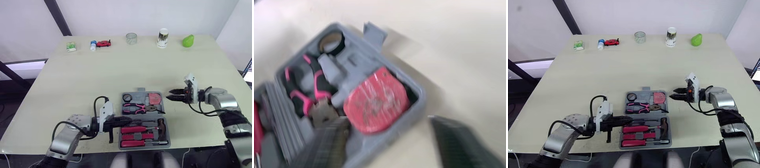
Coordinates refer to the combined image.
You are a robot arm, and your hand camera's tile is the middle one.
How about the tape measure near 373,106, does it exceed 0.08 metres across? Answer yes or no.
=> no
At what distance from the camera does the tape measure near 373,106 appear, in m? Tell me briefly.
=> Roughly 0.165 metres.
